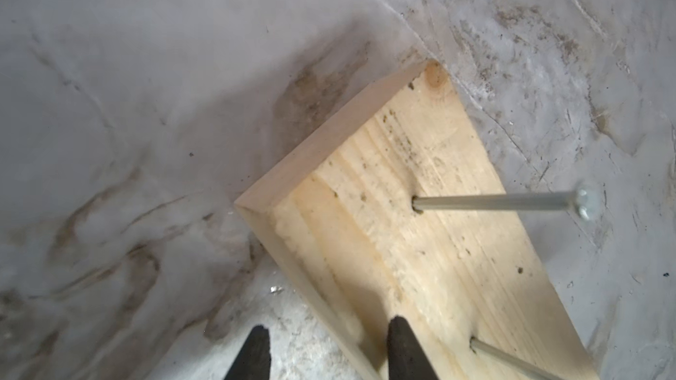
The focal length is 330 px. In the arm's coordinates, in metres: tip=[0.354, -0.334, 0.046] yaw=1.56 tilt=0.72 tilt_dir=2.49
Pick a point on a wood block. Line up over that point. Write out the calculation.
Wood block: pixel (372, 260)
Spot straight below the gripper: (279, 308)
Offset right in the image ~ 0.013 m
Offset up in the image ~ 0.022 m
Image right, in the arm's axes = (cos(yaw), sin(yaw)) = (cos(1.56), sin(1.56)) = (0.011, 1.000)
Image up, in the arm's axes = (-sin(yaw), cos(yaw)) = (-1.000, 0.011)
Move = offset right * image right + offset up * image up = 0.013 * (0.011, 1.000) + 0.022 * (-1.000, 0.011) = (-0.022, 0.013) m
New position = tip + move = (0.354, -0.334) + (-0.022, 0.013) = (0.332, -0.321) m
Distance to move = sqrt((-0.022)**2 + 0.013**2) = 0.026 m
Lined up already (within 0.02 m)? 0.026 >= 0.02, so no
